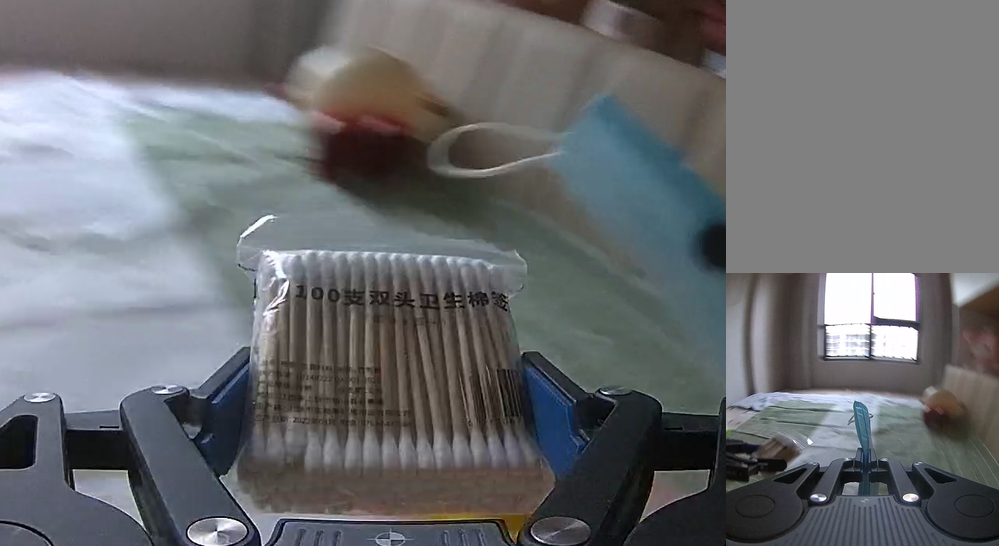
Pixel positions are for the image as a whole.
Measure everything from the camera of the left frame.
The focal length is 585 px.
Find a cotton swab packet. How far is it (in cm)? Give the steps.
Pixel: (387, 363)
Opposite edges: (249, 363), (517, 369)
Span in pixels = sqrt((517 - 249)^2 + (369 - 363)^2) = 268 px
Actual span: about 6.1 cm
Depth = focal length * actual span / span in pixels = 585 * 6.1 / 268 = 13.3 cm
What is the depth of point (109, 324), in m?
0.459
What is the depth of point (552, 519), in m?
0.063
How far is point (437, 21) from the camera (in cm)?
107.1
